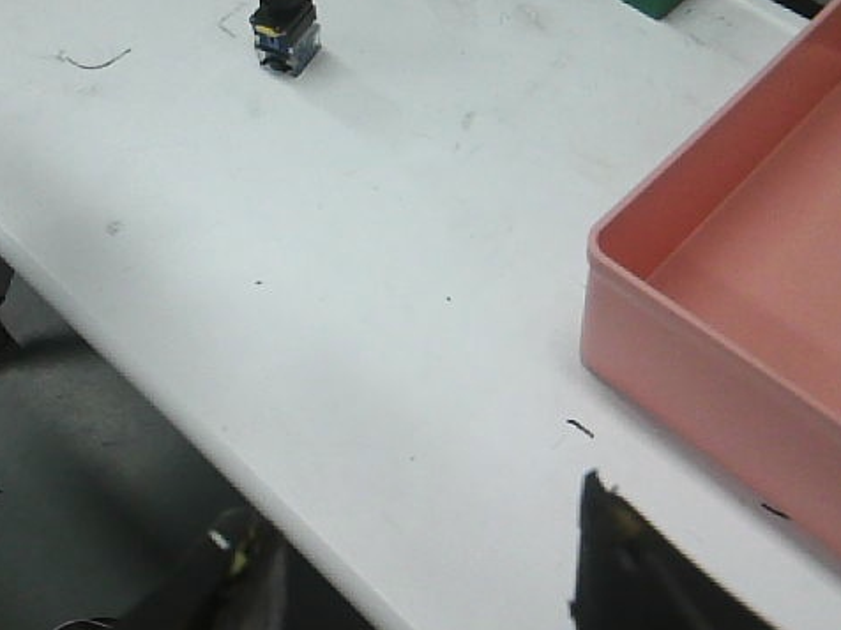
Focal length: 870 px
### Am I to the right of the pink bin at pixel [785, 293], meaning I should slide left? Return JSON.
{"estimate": false}

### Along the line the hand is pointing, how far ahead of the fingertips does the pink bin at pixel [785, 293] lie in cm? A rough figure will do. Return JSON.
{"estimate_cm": 35}

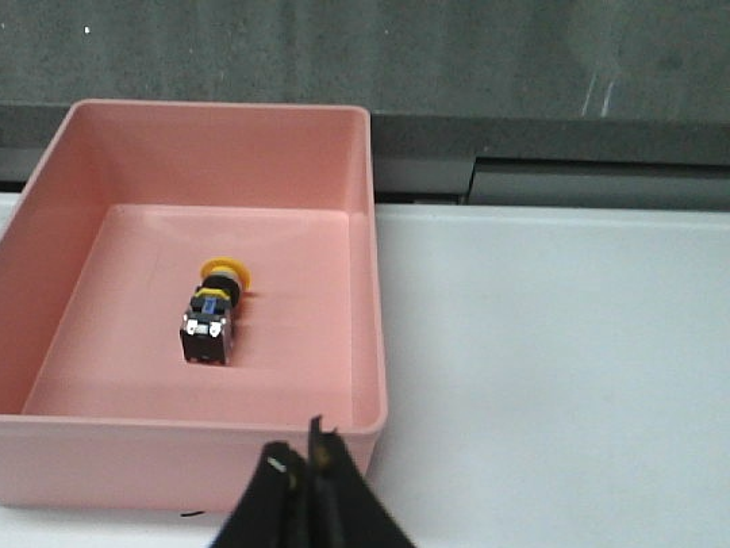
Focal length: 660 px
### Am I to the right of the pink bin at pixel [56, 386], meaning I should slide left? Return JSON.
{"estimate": true}

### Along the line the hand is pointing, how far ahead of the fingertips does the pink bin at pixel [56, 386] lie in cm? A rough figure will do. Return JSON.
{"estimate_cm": 31}

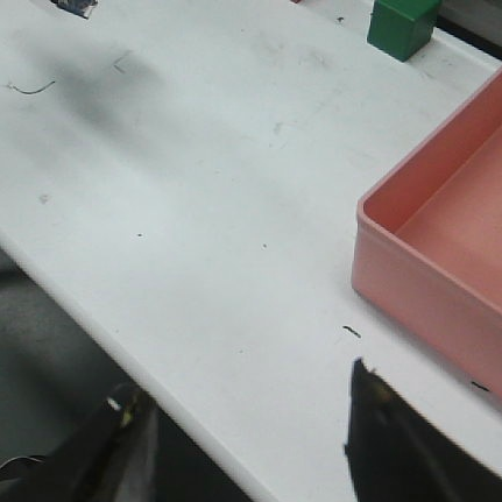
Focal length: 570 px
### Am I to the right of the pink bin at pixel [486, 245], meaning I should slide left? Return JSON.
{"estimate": false}

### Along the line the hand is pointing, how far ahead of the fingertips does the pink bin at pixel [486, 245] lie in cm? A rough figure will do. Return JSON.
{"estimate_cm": 35}

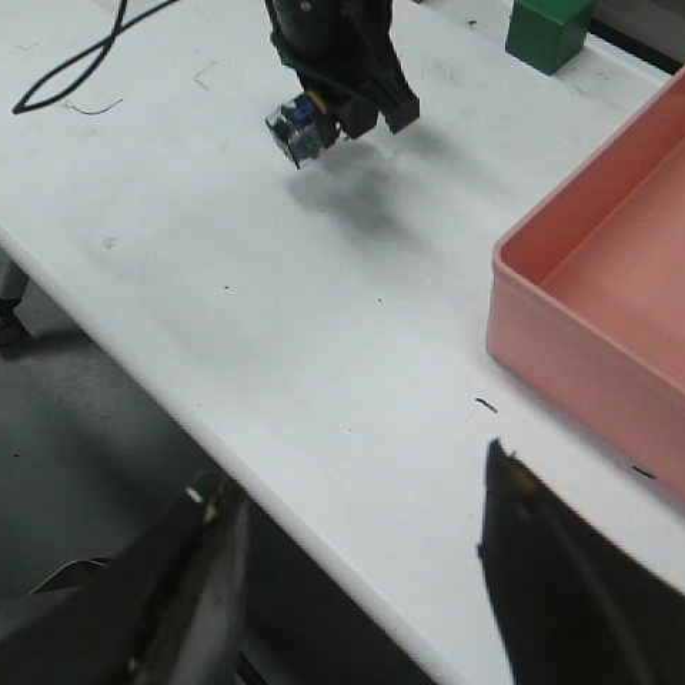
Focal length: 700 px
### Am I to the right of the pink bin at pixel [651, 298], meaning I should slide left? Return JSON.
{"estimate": false}

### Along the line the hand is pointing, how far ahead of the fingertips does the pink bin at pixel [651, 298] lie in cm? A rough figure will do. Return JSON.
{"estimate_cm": 35}

